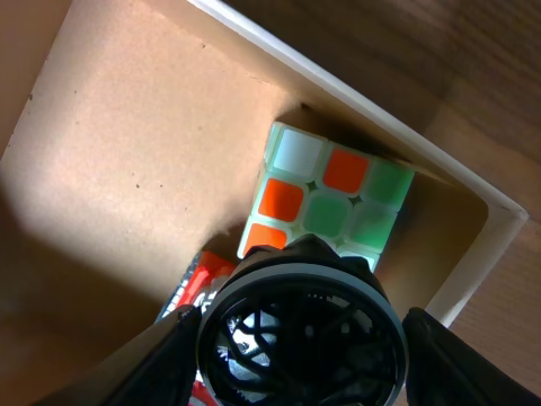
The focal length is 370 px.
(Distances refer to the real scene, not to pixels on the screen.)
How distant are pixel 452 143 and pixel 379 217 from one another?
3.50 inches

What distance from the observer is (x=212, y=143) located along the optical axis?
0.637ft

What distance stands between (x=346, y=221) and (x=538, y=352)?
19.4 centimetres

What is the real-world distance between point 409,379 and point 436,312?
0.033 m

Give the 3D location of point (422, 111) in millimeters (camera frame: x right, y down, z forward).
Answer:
(82, -50, 192)

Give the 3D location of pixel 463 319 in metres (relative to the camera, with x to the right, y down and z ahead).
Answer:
(0.122, 0.074, 0.222)

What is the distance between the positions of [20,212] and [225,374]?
169mm

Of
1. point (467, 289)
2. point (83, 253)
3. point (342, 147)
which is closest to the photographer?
point (467, 289)

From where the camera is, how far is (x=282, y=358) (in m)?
0.092

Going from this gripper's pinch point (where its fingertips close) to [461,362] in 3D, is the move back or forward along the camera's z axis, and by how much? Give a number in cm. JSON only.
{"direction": "back", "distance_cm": 3.2}

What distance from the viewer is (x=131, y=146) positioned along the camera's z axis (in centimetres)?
19.5

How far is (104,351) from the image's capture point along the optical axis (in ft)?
0.730

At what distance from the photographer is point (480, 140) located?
196mm

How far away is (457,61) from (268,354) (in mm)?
178

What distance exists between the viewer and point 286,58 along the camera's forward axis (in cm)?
9.6

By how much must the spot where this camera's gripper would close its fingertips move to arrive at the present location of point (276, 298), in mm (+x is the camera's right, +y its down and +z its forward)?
(-6, -12, -7)

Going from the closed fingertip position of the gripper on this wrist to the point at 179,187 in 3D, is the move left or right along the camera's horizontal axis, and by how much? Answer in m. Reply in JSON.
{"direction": "left", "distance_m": 0.055}

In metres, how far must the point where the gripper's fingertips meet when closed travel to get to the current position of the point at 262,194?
0.061

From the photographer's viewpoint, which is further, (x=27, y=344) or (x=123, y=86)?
(x=27, y=344)

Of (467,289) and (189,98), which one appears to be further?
(189,98)

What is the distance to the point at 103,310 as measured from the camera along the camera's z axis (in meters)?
0.217

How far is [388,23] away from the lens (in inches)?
7.15

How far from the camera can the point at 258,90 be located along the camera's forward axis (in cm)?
18.8

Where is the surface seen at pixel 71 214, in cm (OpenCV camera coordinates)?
(-10.6, 0.6, 20.3)

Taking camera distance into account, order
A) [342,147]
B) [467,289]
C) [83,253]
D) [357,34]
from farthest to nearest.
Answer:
1. [83,253]
2. [357,34]
3. [342,147]
4. [467,289]

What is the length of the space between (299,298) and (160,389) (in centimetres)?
3.5

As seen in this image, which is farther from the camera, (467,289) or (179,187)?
(179,187)
